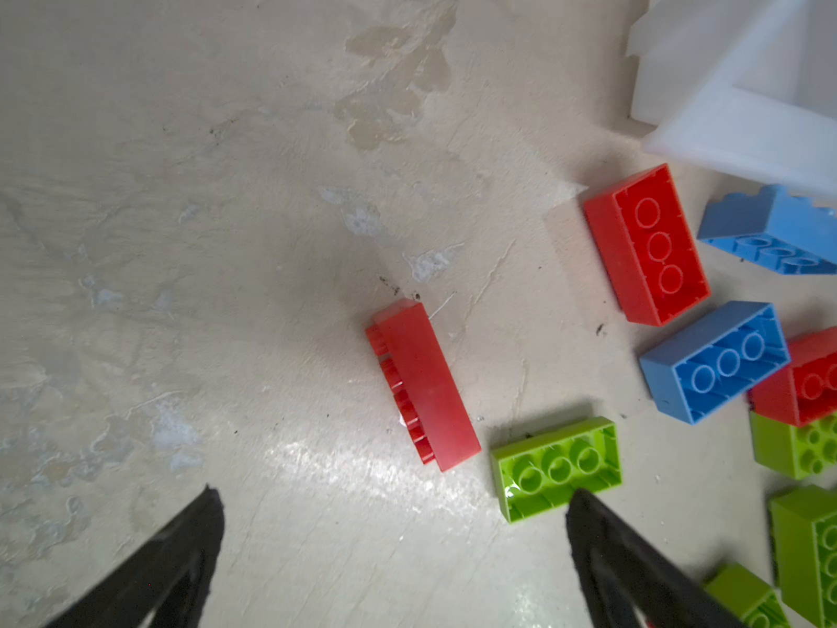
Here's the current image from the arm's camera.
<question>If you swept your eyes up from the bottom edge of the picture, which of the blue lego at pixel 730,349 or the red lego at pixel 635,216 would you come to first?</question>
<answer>the blue lego</answer>
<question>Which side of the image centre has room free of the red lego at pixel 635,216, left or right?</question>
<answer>left</answer>
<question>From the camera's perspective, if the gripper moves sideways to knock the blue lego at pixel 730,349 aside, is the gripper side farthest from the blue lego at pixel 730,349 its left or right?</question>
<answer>left</answer>
